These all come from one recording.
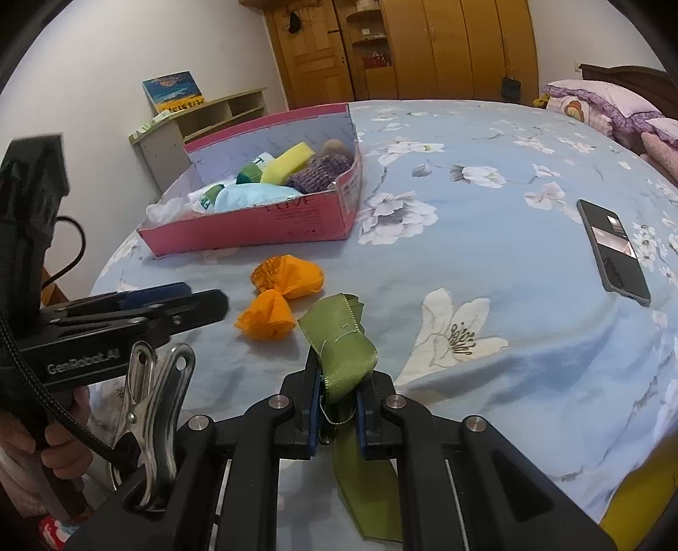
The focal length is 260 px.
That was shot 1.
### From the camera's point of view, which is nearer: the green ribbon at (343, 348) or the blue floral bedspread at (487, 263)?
green ribbon

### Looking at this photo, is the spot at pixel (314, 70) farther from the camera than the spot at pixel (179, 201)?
Yes

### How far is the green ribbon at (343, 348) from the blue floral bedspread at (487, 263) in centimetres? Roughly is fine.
14

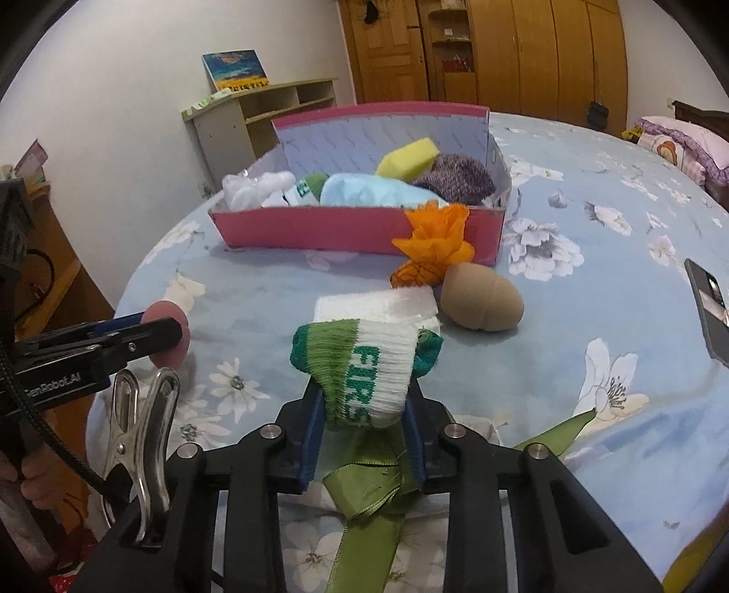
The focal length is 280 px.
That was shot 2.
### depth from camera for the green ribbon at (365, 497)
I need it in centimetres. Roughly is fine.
10

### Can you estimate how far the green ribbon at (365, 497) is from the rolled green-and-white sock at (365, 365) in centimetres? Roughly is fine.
6

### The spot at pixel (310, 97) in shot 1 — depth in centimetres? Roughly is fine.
274

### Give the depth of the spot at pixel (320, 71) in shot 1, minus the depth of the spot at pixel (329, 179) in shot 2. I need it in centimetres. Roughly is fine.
218

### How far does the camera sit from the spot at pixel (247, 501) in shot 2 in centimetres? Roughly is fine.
5

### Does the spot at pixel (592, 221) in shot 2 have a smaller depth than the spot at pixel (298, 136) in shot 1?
Yes

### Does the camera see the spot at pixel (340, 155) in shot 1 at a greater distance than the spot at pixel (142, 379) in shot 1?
Yes

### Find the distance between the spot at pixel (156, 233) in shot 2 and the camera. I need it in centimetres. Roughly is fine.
112

